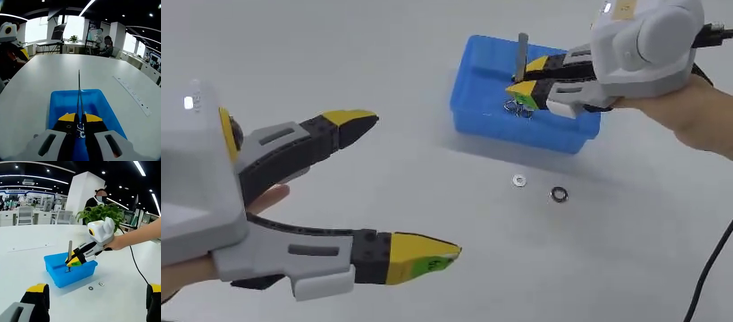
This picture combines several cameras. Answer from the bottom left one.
[INFO] the spot at (132, 271) distance from lens: 0.4 meters
[INFO] the spot at (90, 177) / the spot at (132, 271) distance: 3.7 meters
[INFO] depth at the spot at (46, 183): 4.9 meters
[INFO] estimated depth of the spot at (140, 287): 0.3 meters
[INFO] range to the spot at (47, 185): 5.0 meters
